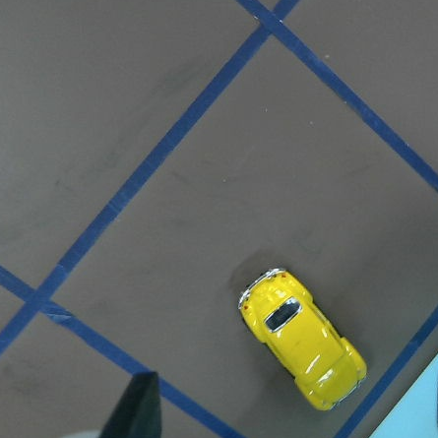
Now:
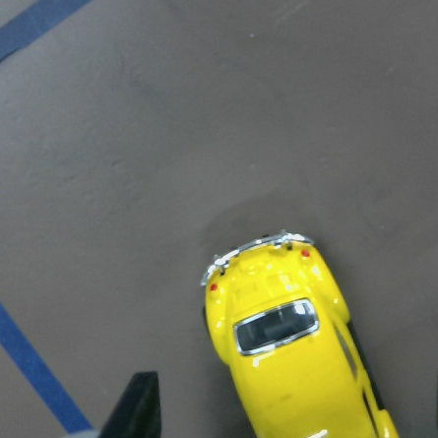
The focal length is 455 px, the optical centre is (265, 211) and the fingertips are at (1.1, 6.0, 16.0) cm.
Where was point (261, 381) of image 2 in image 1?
[284, 341]
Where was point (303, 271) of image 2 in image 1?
[285, 284]
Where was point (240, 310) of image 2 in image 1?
[264, 313]
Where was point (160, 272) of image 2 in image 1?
[213, 310]
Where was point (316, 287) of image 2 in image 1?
[294, 290]
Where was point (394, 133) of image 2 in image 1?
[305, 204]
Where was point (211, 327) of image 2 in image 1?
[250, 326]
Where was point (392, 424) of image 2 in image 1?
[349, 343]
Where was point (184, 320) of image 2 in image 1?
[232, 330]
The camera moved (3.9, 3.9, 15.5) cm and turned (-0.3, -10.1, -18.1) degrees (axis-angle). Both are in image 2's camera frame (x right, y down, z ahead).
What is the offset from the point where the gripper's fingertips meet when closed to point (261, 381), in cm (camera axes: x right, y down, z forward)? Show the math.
In image 1: (284, 341)
Lens distortion: small
Without the rotation = (284, 341) rotated by (0.3, 10.1, 18.1) degrees = (322, 353)
Disparity in x = 322 - 261 = 61 px
Pixels from centre = 322 - 265 = 57 px
Depth = (focal length · move right - pixels from centre · move ahead) / disparity = (455 · 3.9 - 57 · 15.5) / 61 = (1774.5 - 883.5) / 61 = 891 / 61 = 14.6 cm
Right of the camera = (x - centre x) · depth / focal length = (261 - 265) · 14.6 / 455 = -0.1 cm
Down from the camera = (y - centre y) · depth / focal length = (381 - 211) · 14.6 / 455 = 5.5 cm
From the fingertips = (right, down, depth) - fingertips = (-0.1, 5.5, 14.6) - (1.1, 6.0, 16.0) = (-1.2, -0.5, -1.4) cm
Would the fingertips close on that exact spot? yes
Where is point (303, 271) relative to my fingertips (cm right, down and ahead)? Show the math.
In image 1: (285, 284)
Lens distortion: small
Without the rotation = (285, 284) rotated by (0.3, 10.1, 18.1) degrees = (341, 298)
Disparity in x = 341 - 303 = 38 px
Pixels from centre = 341 - 265 = 76 px
Depth = (focal length · move right - pixels from centre · move ahead) / disparity = (455 · 3.9 - 76 · 15.5) / 38 = (1774.5 - 1178) / 38 = 596.5 / 38 = 15.7 cm
Right of the camera = (x - centre x) · depth / focal length = (303 - 265) · 15.7 / 455 = 1.3 cm
Down from the camera = (y - centre y) · depth / focal length = (271 - 211) · 15.7 / 455 = 2.1 cm
From the fingertips = (right, down, depth) - fingertips = (1.3, 2.1, 15.7) - (1.1, 6.0, 16.0) = (0.2, -3.9, -0.3) cm
Would the fingertips close on that exact spot? no
